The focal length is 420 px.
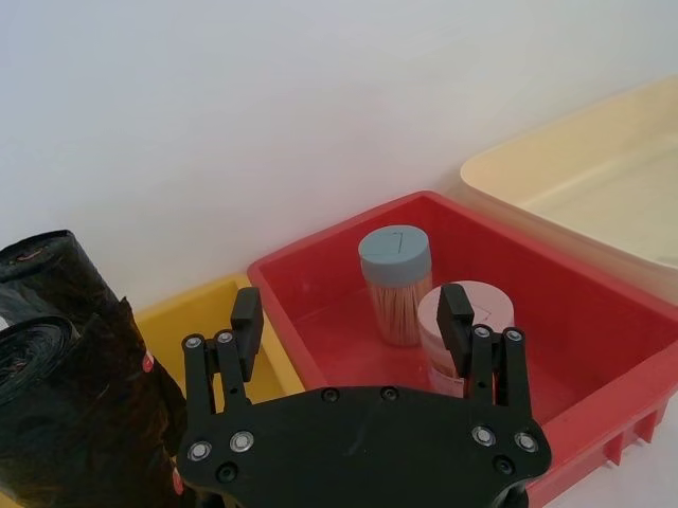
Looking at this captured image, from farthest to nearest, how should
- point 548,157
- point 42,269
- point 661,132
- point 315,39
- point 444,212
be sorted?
point 661,132 → point 548,157 → point 444,212 → point 315,39 → point 42,269

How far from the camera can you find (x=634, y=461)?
216mm

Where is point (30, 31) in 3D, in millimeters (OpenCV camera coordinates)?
(-179, -130, 240)

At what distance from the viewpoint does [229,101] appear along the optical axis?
306 mm

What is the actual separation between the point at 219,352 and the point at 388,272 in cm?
16.1

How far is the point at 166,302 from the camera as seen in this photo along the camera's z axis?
33.0 cm

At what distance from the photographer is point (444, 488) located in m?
0.092

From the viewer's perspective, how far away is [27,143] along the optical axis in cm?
25.6

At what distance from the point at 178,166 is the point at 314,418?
249 millimetres

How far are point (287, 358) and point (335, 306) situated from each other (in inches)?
5.20

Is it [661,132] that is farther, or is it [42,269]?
[661,132]

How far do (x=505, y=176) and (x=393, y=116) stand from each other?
0.468 ft

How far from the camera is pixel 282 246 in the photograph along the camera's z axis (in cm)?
36.9

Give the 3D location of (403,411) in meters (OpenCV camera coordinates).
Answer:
(0.017, 0.042, 0.112)

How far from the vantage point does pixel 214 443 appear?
0.106 metres

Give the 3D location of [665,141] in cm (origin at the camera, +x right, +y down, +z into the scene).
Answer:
(40.4, -14.1, 50.9)

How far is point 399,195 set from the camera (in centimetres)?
40.8

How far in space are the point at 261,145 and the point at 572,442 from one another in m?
0.278

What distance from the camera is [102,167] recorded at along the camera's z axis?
11.07 inches

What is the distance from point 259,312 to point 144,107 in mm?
196

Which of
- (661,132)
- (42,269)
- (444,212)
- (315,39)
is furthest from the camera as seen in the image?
(661,132)

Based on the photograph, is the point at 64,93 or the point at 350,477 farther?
the point at 64,93

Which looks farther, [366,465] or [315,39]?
[315,39]
